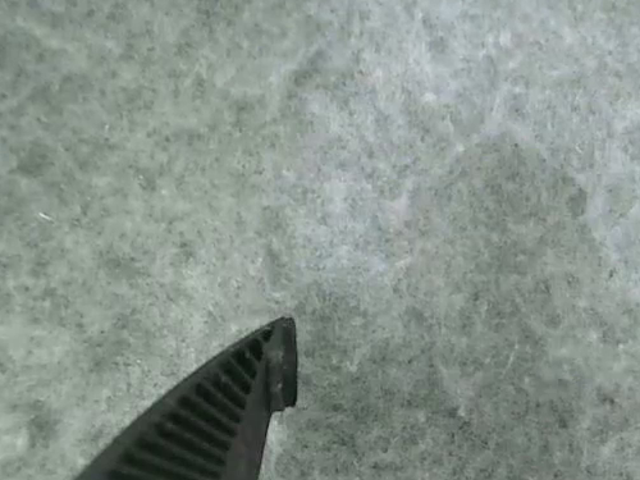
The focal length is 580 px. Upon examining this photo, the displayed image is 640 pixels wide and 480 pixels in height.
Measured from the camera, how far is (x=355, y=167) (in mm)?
162

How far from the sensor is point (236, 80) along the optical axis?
0.158 m

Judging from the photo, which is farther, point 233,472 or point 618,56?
point 618,56

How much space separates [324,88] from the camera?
0.532 ft

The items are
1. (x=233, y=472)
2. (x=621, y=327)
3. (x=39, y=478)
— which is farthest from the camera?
(x=621, y=327)

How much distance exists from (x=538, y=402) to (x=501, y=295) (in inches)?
1.28

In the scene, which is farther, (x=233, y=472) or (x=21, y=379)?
(x=21, y=379)

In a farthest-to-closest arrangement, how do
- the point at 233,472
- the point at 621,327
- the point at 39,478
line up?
the point at 621,327 > the point at 39,478 > the point at 233,472

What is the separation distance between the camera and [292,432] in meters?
0.154

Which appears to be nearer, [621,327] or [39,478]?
[39,478]

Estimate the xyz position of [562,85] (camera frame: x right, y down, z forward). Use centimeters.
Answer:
(7.3, -4.6, 17.3)

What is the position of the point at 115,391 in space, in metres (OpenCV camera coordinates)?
(-0.051, 0.038, 0.147)

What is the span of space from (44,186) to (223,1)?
0.222ft

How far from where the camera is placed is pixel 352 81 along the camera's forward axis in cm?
16.4

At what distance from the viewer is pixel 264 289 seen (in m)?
0.155

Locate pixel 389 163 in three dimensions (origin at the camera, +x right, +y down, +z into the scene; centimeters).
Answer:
(2.0, -2.2, 16.4)

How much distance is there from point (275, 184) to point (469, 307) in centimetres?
6.5

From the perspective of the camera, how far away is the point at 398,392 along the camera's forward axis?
16.0 cm

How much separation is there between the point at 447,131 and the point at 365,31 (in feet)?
0.120

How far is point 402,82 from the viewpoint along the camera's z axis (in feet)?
0.544

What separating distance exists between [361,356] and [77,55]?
10.8 cm

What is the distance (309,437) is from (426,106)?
9.7cm

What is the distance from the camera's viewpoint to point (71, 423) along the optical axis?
14.5 cm
